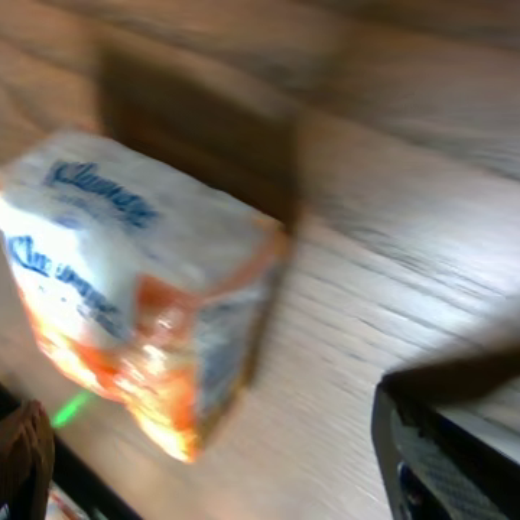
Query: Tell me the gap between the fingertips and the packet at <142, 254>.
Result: That's about 0.042m.
